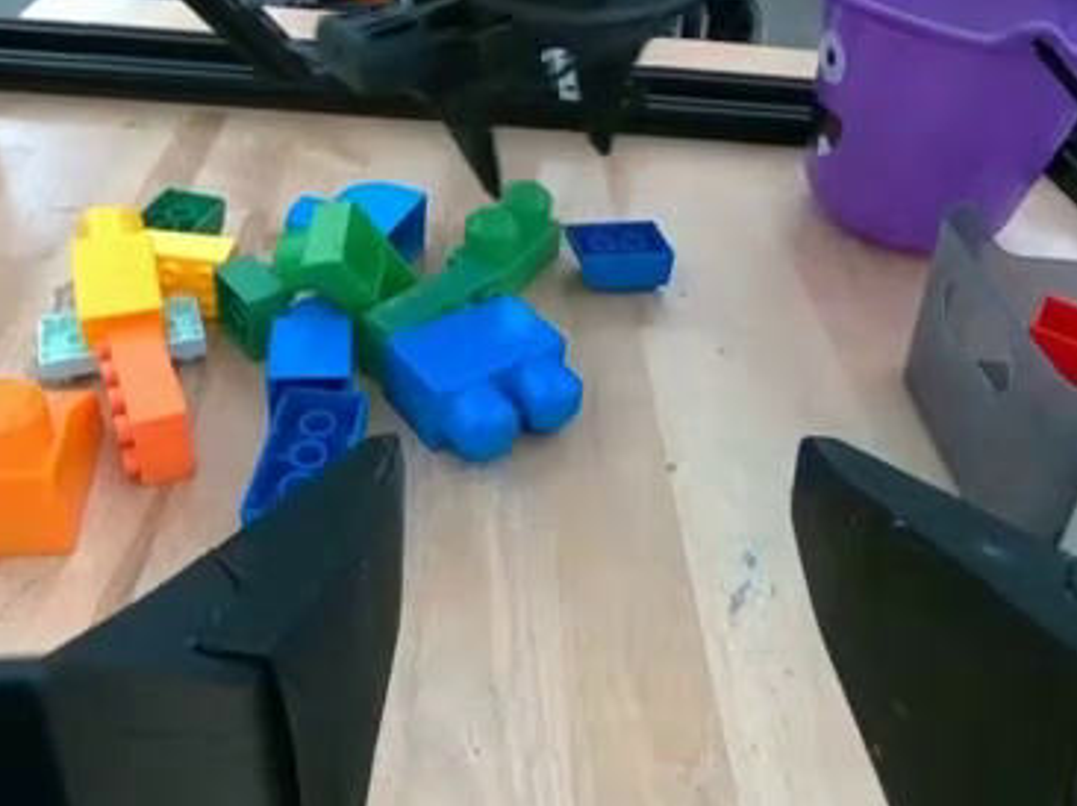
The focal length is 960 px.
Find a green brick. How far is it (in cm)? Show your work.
Position in the image: (254, 298)
Opposite edges: (229, 337), (263, 265)
Apparent span = √((263 - 229)² + (337 - 265)²) = 80 px
Actual span ≈ 3.4 cm
Depth = focal length · actual span / apparent span = 960 · 3.4 / 80 = 40.8 cm
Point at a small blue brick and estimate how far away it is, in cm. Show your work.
Position in the image: (625, 260)
Opposite edges: (578, 255), (672, 255)
Apparent span = 672 - 578 = 94 px
Actual span ≈ 4.6 cm
Depth = focal length · actual span / apparent span = 960 · 4.6 / 94 = 47.0 cm
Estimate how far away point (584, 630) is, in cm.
30.7
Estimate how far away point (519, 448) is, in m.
0.373
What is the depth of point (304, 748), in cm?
7.1
